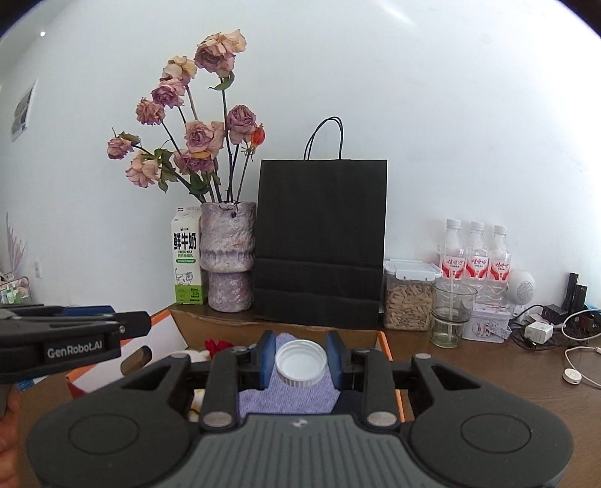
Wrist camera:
I'd like to know which is nearer the camera: the surface at (346, 459) or the surface at (532, 198).
the surface at (346, 459)
Where along the depth axis is the surface at (344, 335), counting from the camera?
37.9 centimeters
Checking: how far is the surface at (79, 342) from my camera right now?
10.2 centimeters
